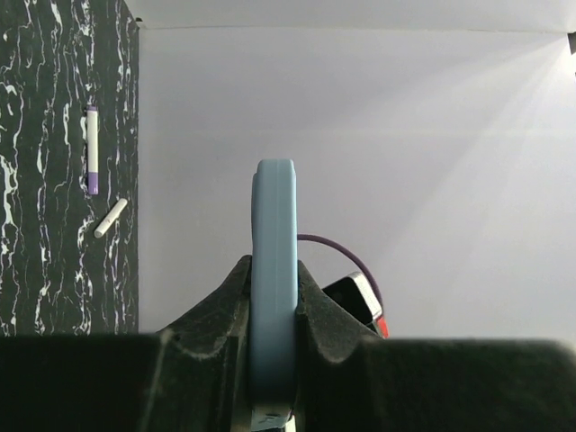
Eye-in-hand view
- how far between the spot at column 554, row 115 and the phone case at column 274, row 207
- 38.0 inches
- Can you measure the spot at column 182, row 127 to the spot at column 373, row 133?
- 16.0 inches
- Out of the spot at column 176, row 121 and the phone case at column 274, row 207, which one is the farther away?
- the spot at column 176, row 121
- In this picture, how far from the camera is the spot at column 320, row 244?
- 32.0 inches
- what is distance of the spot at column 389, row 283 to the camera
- 31.6 inches
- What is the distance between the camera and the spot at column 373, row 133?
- 33.0 inches
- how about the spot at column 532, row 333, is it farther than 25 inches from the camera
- yep
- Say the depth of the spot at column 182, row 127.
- 32.1 inches
